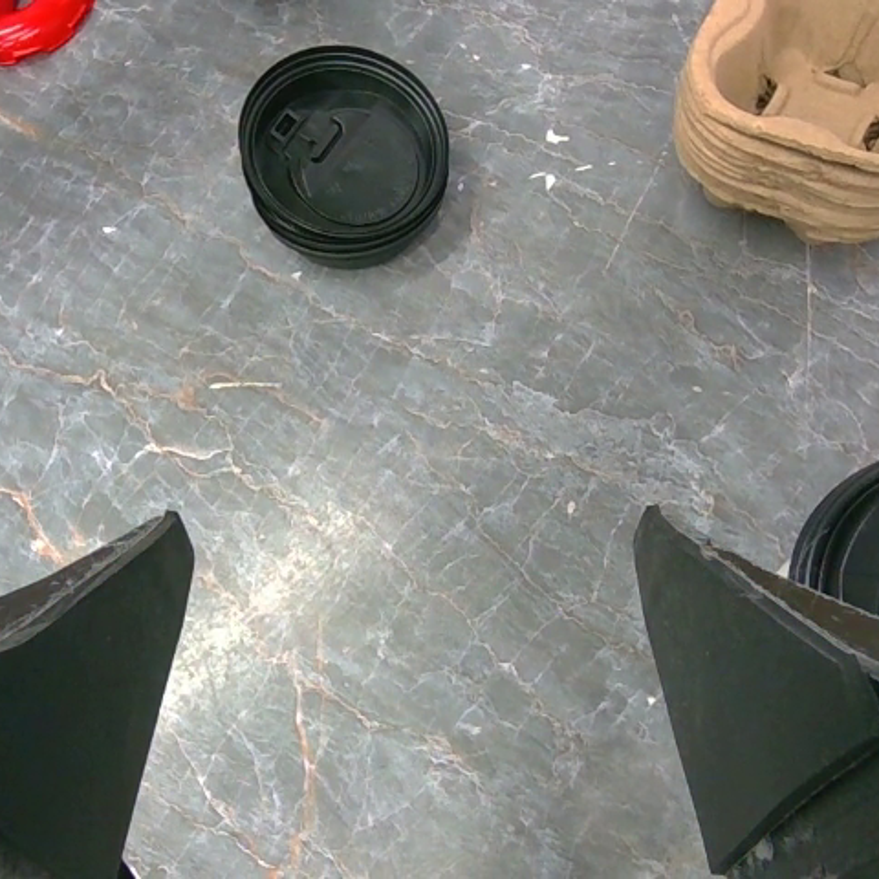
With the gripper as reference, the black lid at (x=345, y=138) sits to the left.
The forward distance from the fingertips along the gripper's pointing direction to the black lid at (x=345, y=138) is 10.0 inches.
